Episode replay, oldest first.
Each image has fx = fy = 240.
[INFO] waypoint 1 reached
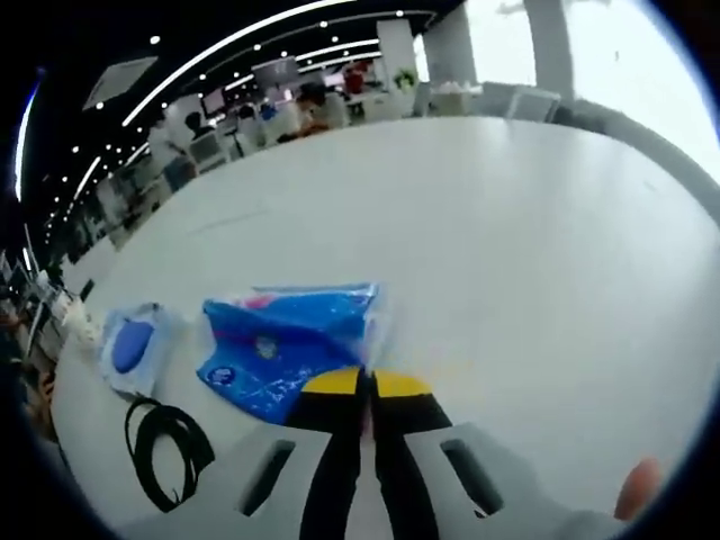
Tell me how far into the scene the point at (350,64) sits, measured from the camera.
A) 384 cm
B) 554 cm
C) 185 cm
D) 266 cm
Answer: A)
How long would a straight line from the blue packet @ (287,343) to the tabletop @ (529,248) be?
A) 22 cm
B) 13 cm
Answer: A)
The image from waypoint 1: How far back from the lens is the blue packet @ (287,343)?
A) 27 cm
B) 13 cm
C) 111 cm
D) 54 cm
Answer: B)
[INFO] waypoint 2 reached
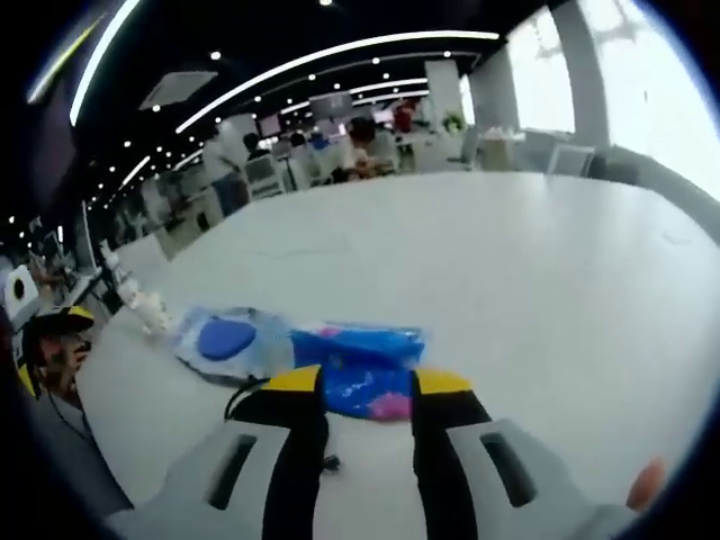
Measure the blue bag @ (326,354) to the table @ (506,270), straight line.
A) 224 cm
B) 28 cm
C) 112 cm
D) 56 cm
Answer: B)
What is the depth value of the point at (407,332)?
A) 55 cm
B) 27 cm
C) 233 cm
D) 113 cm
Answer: B)
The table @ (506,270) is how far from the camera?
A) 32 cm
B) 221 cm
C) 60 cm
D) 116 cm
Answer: A)
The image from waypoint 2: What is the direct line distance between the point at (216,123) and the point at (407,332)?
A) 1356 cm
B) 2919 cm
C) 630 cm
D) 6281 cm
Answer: C)
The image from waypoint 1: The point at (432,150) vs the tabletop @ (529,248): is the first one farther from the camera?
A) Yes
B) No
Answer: A)
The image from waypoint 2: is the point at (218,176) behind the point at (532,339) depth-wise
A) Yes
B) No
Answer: A)
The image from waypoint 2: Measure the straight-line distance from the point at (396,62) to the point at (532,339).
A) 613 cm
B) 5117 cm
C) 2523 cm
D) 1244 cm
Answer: A)
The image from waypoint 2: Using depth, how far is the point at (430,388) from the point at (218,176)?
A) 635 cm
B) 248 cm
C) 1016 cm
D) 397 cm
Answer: D)
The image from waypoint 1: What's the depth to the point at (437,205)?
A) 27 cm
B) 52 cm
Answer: A)
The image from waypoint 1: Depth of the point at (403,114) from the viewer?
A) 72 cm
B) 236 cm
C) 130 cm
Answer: B)
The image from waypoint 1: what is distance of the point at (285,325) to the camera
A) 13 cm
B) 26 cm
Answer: A)
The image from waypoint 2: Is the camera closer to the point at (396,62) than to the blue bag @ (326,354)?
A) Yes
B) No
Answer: B)
